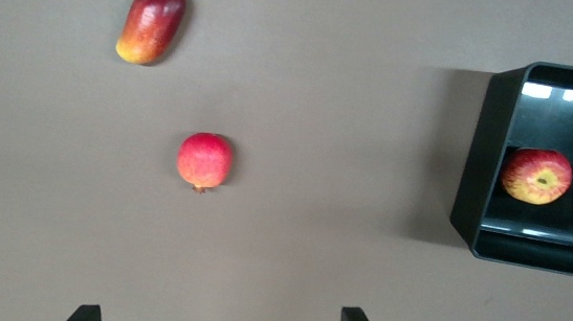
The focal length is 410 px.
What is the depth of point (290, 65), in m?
0.576
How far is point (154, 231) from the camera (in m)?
0.659
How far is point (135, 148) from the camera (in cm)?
63.1
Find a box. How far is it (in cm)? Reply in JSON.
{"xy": [487, 162], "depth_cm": 50.8}
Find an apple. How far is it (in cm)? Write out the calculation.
Pixel: (536, 176)
Edges: (536, 150), (536, 204)
Apparent span = 204 - 150 = 54 px
Actual span ≈ 7.0 cm
Depth = focal length · actual span / apparent span = 410 · 7.0 / 54 = 53.1 cm
